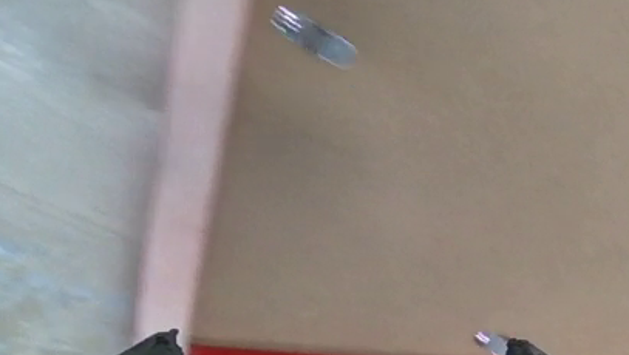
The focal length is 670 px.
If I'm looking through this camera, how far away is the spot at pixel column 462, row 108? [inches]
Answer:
8.1 in
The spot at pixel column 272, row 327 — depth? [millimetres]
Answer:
246 mm
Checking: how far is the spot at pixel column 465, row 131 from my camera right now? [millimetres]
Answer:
210 mm
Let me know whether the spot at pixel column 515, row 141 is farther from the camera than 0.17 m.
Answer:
yes
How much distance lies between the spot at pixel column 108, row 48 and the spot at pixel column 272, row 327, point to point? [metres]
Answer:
0.113 m
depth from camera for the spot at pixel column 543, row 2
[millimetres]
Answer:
195 mm
